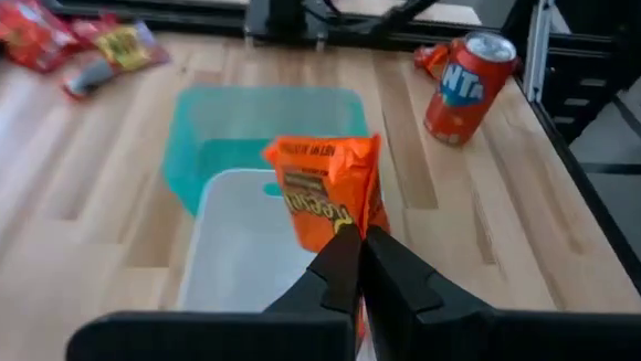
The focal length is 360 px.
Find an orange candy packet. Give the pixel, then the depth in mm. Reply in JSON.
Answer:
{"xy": [327, 191], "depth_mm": 116}

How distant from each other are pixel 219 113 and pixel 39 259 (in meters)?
0.210

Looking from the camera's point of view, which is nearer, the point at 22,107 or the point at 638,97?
the point at 22,107

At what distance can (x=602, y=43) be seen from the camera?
0.613m

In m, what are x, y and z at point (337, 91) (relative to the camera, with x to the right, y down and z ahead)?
(0.019, -0.098, 0.390)

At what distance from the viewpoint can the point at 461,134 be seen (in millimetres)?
425

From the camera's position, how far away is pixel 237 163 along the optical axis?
397mm

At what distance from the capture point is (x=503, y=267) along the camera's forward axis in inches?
13.59

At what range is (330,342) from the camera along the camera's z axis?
0.035m

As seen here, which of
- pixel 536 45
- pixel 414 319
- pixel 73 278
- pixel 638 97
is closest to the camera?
pixel 414 319

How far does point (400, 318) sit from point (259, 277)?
10.22 inches

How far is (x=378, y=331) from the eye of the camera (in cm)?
8.5

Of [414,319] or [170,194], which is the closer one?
[414,319]

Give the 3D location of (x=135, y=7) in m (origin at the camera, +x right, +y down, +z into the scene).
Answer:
(-0.288, -0.270, 0.561)

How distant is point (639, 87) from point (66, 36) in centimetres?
294.2

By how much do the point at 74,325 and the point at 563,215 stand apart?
483 millimetres

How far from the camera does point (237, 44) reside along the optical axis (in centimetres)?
54.2

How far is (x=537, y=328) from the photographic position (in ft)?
0.114
